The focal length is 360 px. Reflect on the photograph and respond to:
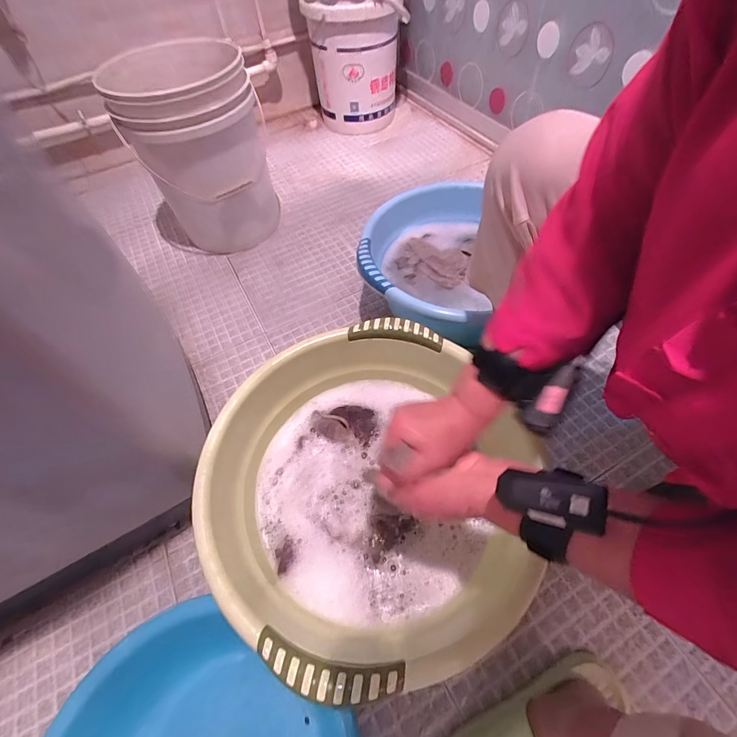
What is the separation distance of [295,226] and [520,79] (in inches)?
28.15

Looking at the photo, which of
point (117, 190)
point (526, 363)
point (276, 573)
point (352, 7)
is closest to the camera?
point (526, 363)

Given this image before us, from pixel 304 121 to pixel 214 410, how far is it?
1.115 m

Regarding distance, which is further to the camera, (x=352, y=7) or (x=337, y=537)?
(x=352, y=7)

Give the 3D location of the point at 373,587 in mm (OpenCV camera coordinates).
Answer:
(7, 291, 485)

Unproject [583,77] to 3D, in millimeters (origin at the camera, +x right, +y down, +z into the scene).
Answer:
(486, -658, 825)

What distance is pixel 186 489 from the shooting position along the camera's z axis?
54.2 centimetres

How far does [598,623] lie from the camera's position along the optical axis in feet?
1.700

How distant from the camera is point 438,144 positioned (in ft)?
3.916

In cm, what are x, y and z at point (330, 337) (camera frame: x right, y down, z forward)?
(-6.0, -5.0, 58.0)

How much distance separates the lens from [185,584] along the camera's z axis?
0.565 metres

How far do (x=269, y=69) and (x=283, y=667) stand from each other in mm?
1548

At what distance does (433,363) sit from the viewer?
1.911 ft

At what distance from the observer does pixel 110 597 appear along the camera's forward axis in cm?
55.7

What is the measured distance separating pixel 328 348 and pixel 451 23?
1142 millimetres

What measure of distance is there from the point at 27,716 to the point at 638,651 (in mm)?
828

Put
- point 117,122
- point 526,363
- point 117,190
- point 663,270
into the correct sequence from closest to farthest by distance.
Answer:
1. point 663,270
2. point 526,363
3. point 117,122
4. point 117,190

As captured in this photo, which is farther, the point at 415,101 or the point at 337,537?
the point at 415,101

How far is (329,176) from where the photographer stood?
114.7cm

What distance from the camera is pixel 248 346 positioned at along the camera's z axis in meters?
0.806

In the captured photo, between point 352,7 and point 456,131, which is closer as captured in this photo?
point 352,7

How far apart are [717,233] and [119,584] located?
2.587 feet

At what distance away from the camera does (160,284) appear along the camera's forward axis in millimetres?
934
